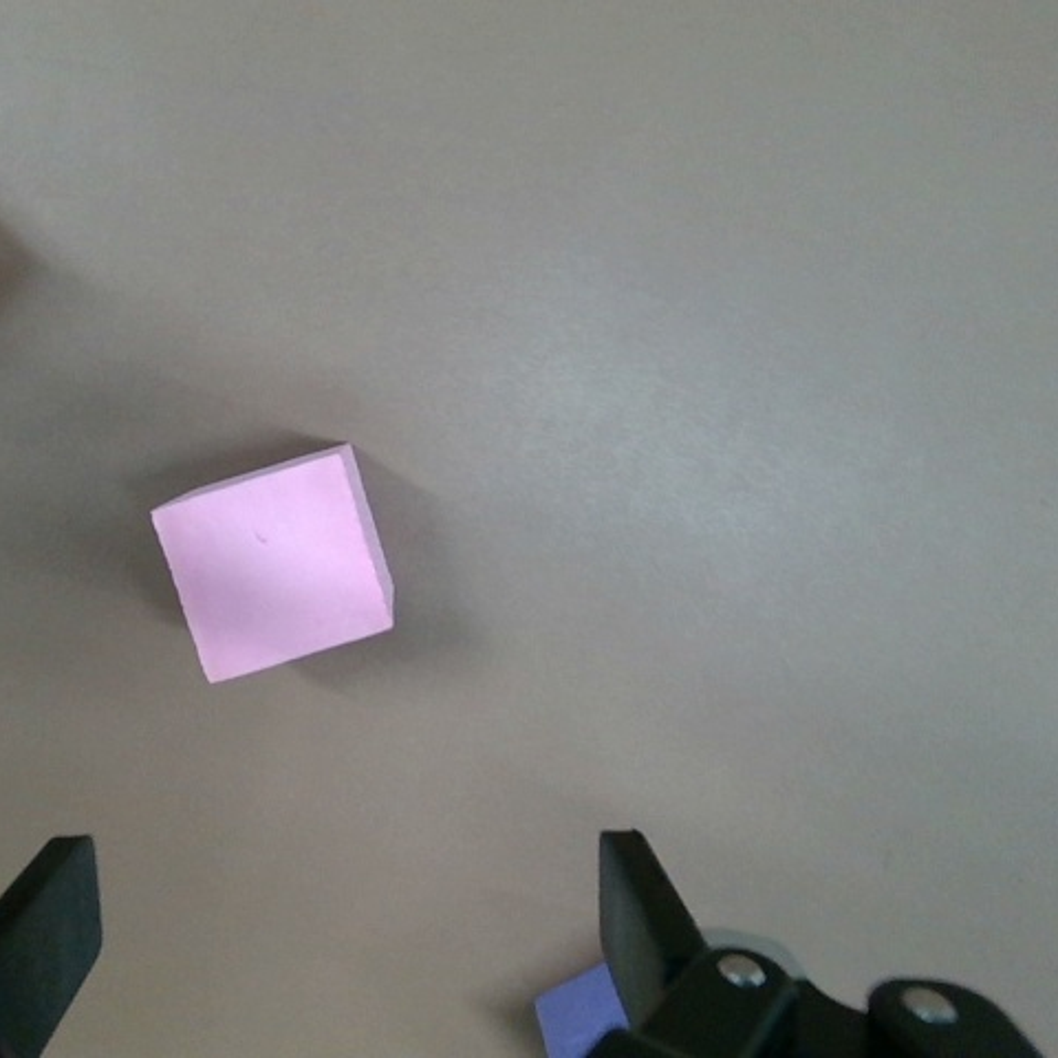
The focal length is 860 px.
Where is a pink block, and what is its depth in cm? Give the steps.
Location: (276, 560)
Opposite edges: (250, 475), (304, 652)
Size in pixels = √((304 − 250)² + (652 − 475)²) = 185 px
Physical size ≈ 5.9 cm
Depth = focal length × physical size ÷ size in pixels = 860 × 5.9 ÷ 185 = 27.4 cm
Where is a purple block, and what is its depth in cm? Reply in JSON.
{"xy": [580, 1012], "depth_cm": 34.1}
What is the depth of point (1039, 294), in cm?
32.5
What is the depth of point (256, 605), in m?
0.273
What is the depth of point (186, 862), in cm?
35.0
